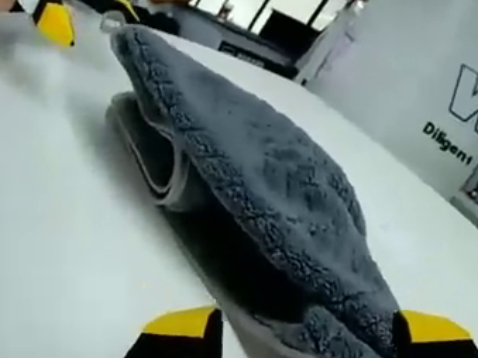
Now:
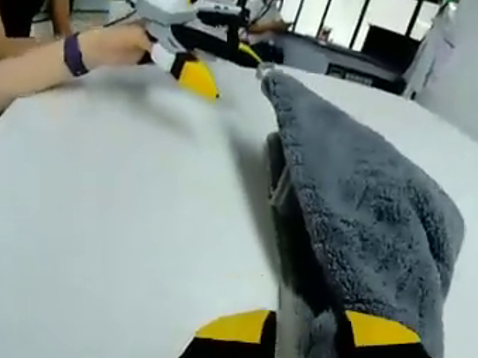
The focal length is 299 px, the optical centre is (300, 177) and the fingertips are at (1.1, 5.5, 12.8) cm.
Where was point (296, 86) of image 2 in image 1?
[167, 49]
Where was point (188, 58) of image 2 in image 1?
[51, 0]
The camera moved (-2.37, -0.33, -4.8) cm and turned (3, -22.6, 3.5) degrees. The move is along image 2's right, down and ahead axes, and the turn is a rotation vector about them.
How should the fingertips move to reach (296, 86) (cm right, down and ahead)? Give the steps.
Same point in image 1: (167, 49)
Lens distortion: too large to triangulate
Depth by eye: about 25.7 cm
Right of the camera: about -0.3 cm
Down from the camera: about -8.1 cm
Offset = (right, down, depth) - fingertips = (-0.3, -8.1, 25.7) - (1.1, 5.5, 12.8) = (-1.4, -13.6, 12.9) cm
Between the fingers? no
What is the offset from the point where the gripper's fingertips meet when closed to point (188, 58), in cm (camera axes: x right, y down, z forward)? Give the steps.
Same point in image 1: (51, 0)
Lens distortion: too large to triangulate
Depth by eye: about 27.2 cm
Right of the camera: about -11.4 cm
Down from the camera: about -12.1 cm
Offset = (right, down, depth) - fingertips = (-11.4, -12.1, 27.2) - (1.1, 5.5, 12.8) = (-12.5, -17.6, 14.4) cm
Between the fingers? no
